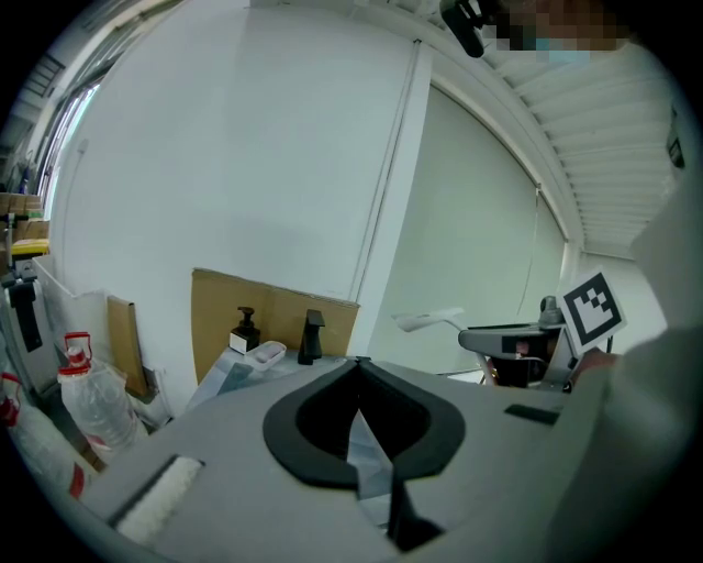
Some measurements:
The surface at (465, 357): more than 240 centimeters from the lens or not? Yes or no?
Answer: No
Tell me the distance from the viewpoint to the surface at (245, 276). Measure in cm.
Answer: About 50.4 centimeters
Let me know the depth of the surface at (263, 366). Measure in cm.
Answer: About 39.2 centimeters
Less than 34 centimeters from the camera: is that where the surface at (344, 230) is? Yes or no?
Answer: No
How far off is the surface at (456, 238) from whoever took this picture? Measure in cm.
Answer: About 89.8 centimeters
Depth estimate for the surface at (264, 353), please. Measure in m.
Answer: About 0.426 meters
